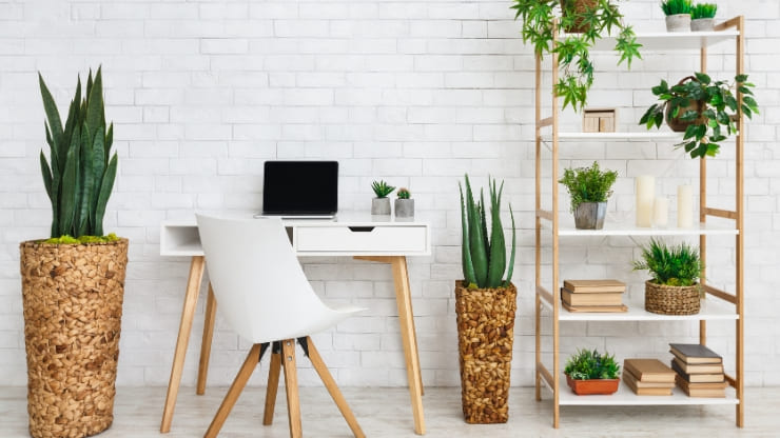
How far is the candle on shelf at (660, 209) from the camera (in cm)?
241.4
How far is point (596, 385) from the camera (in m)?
2.428
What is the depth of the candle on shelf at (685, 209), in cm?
244.1
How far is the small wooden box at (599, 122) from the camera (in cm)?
244.9
